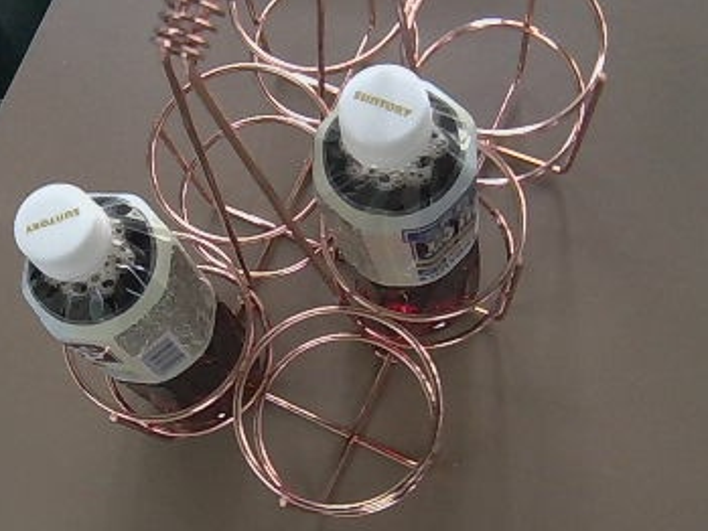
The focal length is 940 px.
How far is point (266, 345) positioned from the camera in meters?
0.505

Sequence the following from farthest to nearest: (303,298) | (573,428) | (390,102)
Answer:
(303,298) > (573,428) > (390,102)

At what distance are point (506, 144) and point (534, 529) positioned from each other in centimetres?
20.3

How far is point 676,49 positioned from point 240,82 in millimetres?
235

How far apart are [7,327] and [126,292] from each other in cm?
25.1

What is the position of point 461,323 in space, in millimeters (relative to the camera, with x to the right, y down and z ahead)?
(56, 31, 507)

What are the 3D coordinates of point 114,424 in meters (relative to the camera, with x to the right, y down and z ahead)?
(-0.135, 0.090, 0.520)

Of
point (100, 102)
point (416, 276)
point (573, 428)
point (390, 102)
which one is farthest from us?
point (100, 102)

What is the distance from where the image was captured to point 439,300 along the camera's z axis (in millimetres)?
430

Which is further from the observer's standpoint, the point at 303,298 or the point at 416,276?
the point at 303,298

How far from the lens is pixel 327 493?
0.496 m

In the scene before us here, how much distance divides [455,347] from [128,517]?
20.2cm

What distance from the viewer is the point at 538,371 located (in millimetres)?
498

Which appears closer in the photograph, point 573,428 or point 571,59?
point 573,428

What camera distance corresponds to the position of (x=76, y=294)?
324 millimetres

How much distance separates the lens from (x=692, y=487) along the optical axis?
477mm

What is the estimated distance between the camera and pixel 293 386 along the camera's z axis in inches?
20.15

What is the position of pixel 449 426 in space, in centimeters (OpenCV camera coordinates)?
(4.9, 8.4, 49.7)

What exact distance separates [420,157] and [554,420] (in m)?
0.217

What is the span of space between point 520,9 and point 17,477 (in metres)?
0.387

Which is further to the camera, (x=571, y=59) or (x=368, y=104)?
(x=571, y=59)

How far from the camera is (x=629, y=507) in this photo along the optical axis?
478 mm

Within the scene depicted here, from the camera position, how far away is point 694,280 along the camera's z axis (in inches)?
19.61
